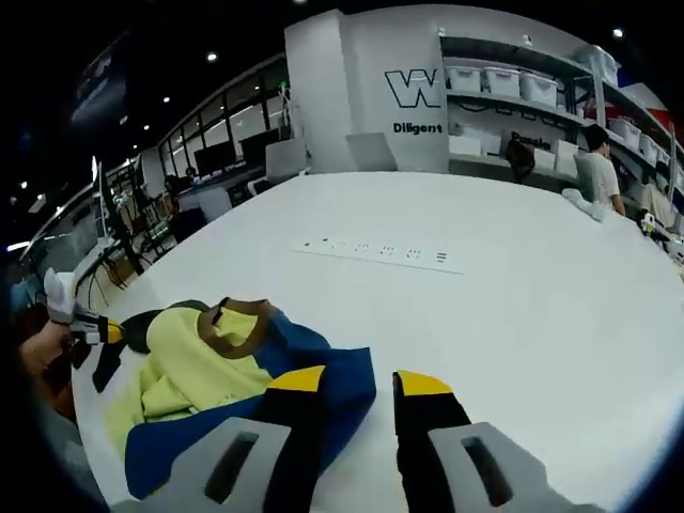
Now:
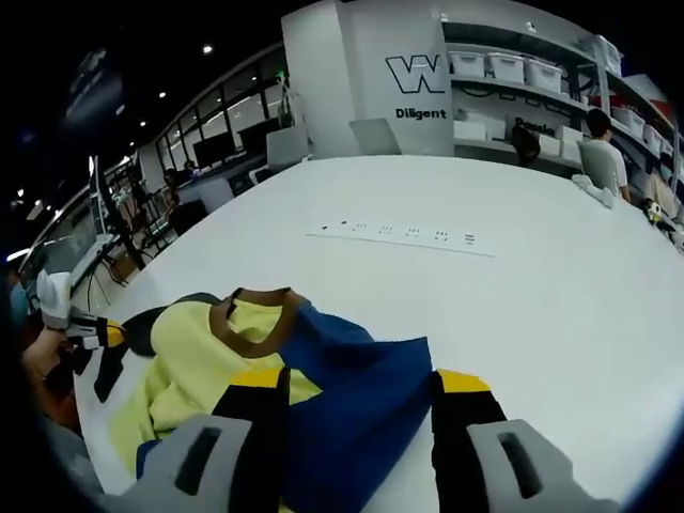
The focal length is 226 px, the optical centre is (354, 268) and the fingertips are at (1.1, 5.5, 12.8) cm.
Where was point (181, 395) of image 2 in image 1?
[170, 387]
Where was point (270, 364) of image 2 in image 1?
[247, 364]
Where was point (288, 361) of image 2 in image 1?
[260, 363]
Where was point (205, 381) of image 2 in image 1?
[193, 376]
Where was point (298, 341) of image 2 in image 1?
[269, 346]
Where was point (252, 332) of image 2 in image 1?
[233, 337]
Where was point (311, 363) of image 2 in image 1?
[278, 365]
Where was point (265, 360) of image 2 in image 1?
[242, 361]
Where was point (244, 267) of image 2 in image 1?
[233, 278]
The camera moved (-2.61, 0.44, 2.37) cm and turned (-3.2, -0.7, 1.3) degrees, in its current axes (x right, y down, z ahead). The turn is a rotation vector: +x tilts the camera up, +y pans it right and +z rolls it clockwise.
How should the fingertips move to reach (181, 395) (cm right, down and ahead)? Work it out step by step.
In image 1: (170, 387)
Lens distortion: too large to triangulate
Depth by eye ≈ 13.6 cm
Right of the camera ≈ -16.0 cm
Down from the camera ≈ 11.8 cm
From the fingertips = (right, down, depth) - fingertips = (-16.0, 11.8, 13.6) - (1.1, 5.5, 12.8) = (-17.1, 6.3, 0.8) cm
Between the fingers? no
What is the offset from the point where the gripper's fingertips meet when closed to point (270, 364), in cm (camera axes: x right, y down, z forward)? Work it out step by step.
In image 1: (247, 364)
Lens distortion: too large to triangulate
Depth by eye ≈ 16.8 cm
Right of the camera ≈ -7.0 cm
Down from the camera ≈ 8.1 cm
From the fingertips = (right, down, depth) - fingertips = (-7.0, 8.1, 16.8) - (1.1, 5.5, 12.8) = (-8.1, 2.6, 4.0) cm
Between the fingers? no
